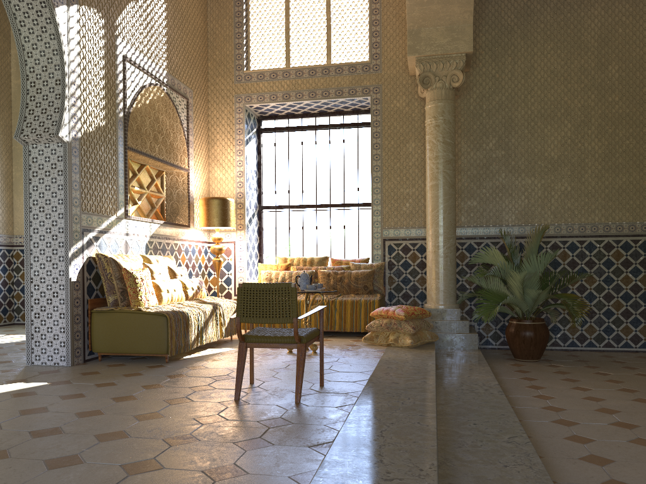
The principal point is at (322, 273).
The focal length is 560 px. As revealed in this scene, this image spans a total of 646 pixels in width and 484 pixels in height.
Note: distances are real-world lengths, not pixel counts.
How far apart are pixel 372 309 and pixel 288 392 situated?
475cm

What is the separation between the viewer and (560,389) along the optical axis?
772 cm

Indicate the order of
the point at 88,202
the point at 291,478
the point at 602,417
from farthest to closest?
the point at 88,202 > the point at 602,417 > the point at 291,478

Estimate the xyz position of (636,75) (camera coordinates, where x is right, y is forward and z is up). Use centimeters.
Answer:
(611, 1087, 384)

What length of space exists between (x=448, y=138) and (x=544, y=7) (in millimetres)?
3425

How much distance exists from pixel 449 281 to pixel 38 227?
23.3 ft

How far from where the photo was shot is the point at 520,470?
421cm

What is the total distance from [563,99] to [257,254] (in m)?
7.35

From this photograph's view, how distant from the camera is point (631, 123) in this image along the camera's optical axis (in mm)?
10898

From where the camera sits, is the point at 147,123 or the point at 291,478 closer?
the point at 291,478

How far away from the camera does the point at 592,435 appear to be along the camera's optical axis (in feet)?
18.5

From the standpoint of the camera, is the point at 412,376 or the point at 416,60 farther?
the point at 416,60

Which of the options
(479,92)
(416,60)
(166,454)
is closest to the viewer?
(166,454)

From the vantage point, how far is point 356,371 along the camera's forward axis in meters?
7.22

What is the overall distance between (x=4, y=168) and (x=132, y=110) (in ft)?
19.5

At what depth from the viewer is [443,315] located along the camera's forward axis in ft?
35.0

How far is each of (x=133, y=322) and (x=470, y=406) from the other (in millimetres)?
4740

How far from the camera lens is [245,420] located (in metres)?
4.97

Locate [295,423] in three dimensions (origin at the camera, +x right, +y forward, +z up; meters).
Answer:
(-0.24, 4.86, -1.31)

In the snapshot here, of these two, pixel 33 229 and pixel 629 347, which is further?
pixel 629 347

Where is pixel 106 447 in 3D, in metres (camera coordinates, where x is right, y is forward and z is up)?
(-1.65, 4.26, -1.33)

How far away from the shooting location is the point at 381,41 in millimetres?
11817

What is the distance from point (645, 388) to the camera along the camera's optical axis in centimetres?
777
